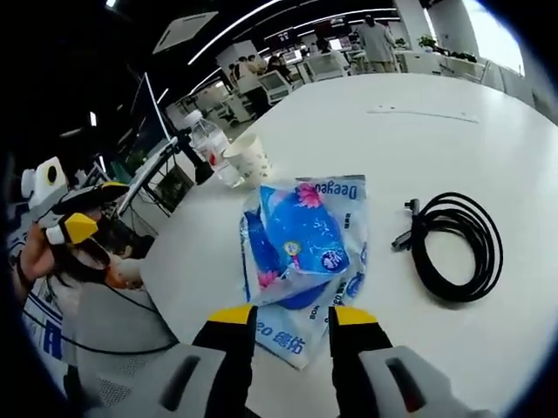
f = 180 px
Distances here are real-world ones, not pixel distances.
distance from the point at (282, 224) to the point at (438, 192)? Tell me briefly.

My estimate is 203 mm.

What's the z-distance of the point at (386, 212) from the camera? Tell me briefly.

That's 192 mm.

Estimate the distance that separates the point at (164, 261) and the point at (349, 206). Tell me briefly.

Around 370 mm.

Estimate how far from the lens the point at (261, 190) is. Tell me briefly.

The depth is 222 mm.

